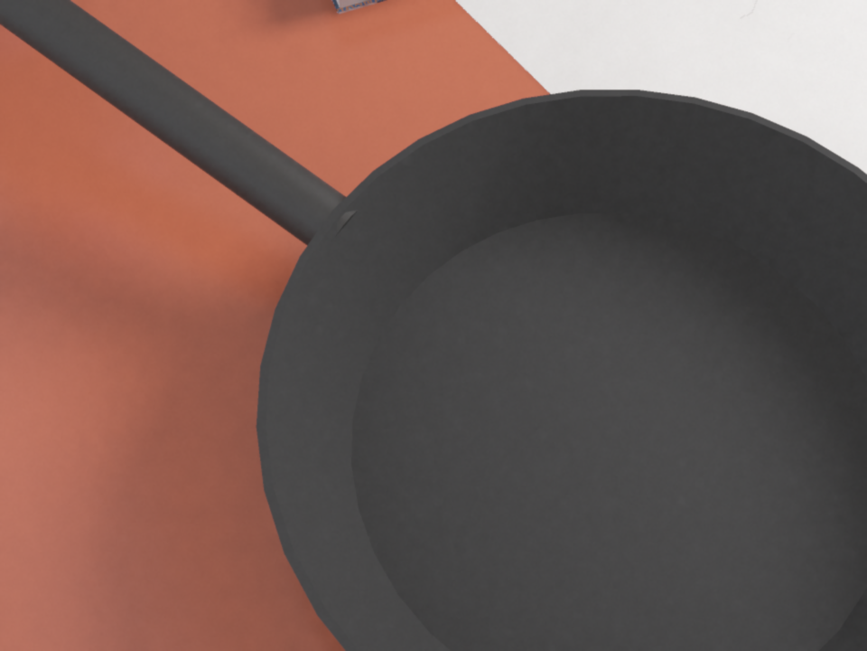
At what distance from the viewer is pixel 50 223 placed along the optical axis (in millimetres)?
444

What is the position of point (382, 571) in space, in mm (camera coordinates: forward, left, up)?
(377, 17, -81)

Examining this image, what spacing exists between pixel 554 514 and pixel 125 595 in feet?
0.476

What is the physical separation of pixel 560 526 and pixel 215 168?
171mm

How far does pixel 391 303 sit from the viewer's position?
1.375 feet

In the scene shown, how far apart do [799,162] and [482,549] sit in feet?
0.580

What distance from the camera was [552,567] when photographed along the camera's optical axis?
14.92 inches

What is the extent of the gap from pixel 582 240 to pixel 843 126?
123mm

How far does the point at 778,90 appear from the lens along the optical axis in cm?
47.2

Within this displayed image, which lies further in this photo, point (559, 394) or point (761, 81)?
point (761, 81)

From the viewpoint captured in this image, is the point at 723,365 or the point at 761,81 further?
the point at 761,81

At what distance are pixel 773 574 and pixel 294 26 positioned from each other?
0.956 ft

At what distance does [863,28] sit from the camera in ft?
1.596

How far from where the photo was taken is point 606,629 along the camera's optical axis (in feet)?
1.213

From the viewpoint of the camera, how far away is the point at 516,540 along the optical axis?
38.3 cm

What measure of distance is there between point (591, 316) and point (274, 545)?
0.140 metres

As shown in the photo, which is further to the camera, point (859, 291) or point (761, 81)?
point (761, 81)

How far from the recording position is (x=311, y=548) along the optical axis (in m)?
0.349

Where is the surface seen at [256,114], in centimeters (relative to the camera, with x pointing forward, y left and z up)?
(46.7, 7.2, 8.6)

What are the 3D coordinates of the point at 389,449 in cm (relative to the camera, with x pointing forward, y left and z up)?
(39.8, 1.5, -4.3)

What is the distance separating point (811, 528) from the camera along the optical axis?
0.385 metres
